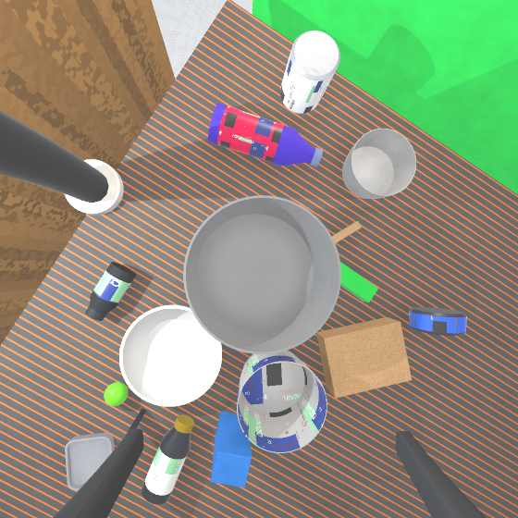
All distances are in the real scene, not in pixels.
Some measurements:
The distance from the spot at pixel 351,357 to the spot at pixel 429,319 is 0.14 m.
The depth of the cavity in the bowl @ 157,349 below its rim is 0.04 m.
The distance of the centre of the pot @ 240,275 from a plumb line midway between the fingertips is 0.06 m.
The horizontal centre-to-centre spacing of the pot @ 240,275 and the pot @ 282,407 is 0.19 m.
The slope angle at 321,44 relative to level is 0 deg.
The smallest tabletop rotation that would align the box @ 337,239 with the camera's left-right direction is 31 deg.
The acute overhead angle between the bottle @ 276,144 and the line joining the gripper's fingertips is 17 deg.
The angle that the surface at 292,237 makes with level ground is 1 deg.
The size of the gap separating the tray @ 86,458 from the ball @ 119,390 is 0.06 m.
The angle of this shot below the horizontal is 85 deg.
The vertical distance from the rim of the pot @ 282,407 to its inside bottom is 0.10 m.
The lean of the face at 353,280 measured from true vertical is 90 deg.
